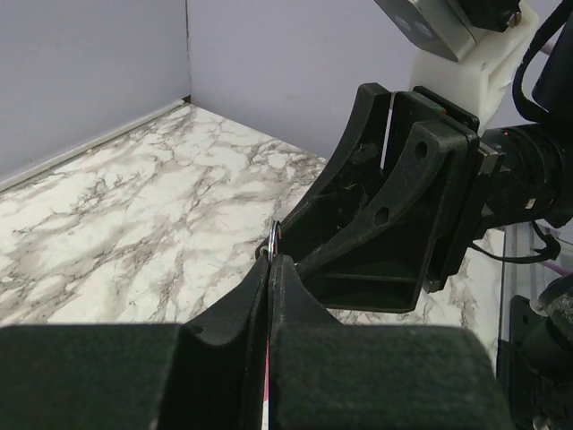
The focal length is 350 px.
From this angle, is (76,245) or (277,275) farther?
(76,245)

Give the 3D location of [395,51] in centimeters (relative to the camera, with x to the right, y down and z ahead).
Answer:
(18.1, -28.9, 59.8)

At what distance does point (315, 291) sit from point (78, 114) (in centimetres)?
61.8

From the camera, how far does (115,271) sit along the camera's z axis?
17.47 inches

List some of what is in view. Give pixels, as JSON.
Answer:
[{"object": "metal keyring", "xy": [275, 238]}]

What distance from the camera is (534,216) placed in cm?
19.1

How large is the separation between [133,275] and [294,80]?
0.490 meters

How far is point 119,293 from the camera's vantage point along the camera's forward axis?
0.423 m

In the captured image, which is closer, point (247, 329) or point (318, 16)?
point (247, 329)

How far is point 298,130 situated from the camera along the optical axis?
0.769m

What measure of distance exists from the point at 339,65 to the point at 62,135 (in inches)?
20.18

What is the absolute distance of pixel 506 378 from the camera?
1.352 ft

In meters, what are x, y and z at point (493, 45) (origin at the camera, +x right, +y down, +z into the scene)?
(0.081, -0.069, 0.138)

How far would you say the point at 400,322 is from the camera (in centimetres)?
45.6

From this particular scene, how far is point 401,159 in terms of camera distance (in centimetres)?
15.3

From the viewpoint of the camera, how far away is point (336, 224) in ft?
0.694

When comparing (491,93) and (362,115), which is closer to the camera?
(491,93)
